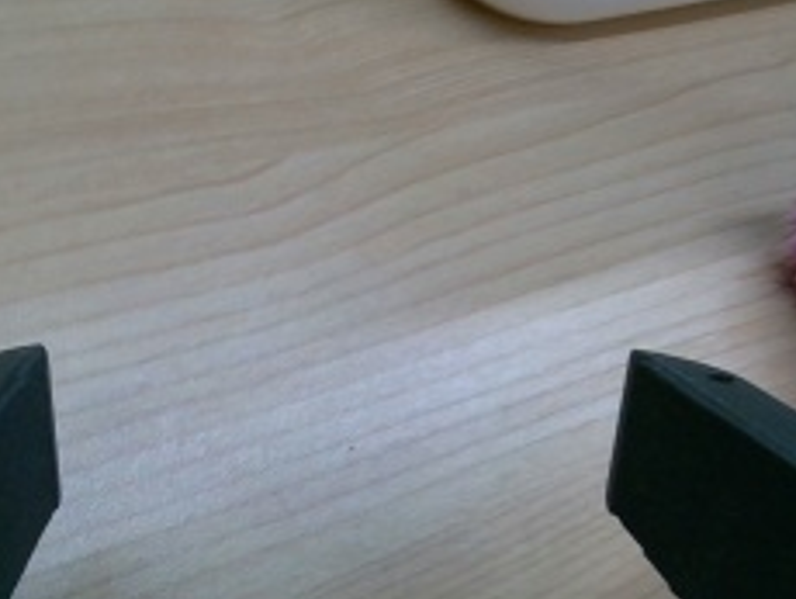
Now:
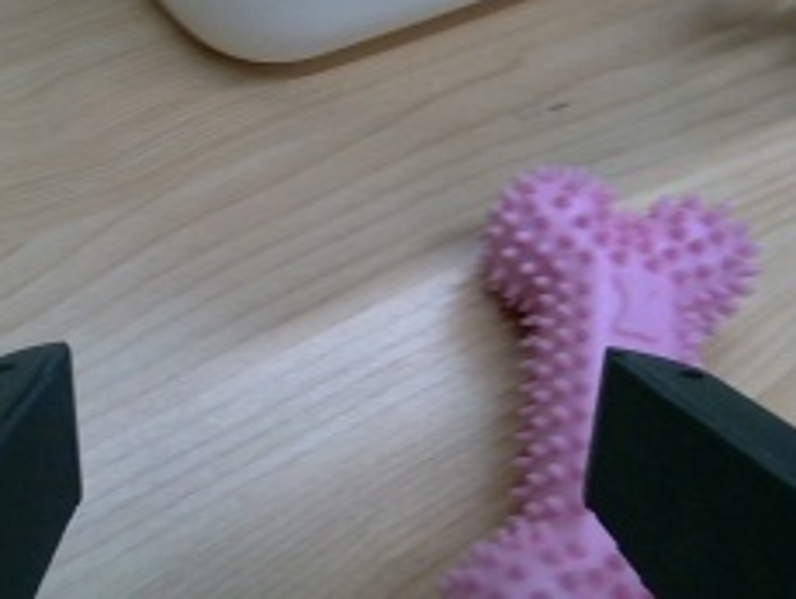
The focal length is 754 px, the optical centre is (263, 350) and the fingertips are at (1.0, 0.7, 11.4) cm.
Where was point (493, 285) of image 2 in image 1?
out of view
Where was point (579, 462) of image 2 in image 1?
out of view
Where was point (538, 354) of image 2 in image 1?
out of view
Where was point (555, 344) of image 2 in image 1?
out of view
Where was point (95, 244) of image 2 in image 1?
[356, 171]
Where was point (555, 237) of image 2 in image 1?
out of view
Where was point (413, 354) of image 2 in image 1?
[705, 336]
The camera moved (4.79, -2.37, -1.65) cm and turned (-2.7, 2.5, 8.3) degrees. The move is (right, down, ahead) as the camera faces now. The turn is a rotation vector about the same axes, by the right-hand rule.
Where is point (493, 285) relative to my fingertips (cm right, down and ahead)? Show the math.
Match in image 1: out of view, so can't triangulate
Depth by eye ~ 17.4 cm
Right of the camera = (x - centre x) * depth / focal length = (493 - 263) * 17.4 / 754 = 5.3 cm
Down from the camera = (y - centre y) * depth / focal length = (285 - 350) * 17.4 / 754 = -1.5 cm
From the fingertips = (right, down, depth) - fingertips = (5.3, -1.5, 17.4) - (1.0, 0.7, 11.4) = (4.3, -2.2, 6.0) cm
Between the fingers? no
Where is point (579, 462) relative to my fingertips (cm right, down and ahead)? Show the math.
Match in image 1: out of view, so can't triangulate
Depth by eye ~ 13.5 cm
Right of the camera = (x - centre x) * depth / focal length = (579 - 263) * 13.5 / 754 = 5.7 cm
Down from the camera = (y - centre y) * depth / focal length = (462 - 350) * 13.5 / 754 = 2.0 cm
From the fingertips = (right, down, depth) - fingertips = (5.7, 2.0, 13.5) - (1.0, 0.7, 11.4) = (4.7, 1.3, 2.1) cm
Between the fingers? no
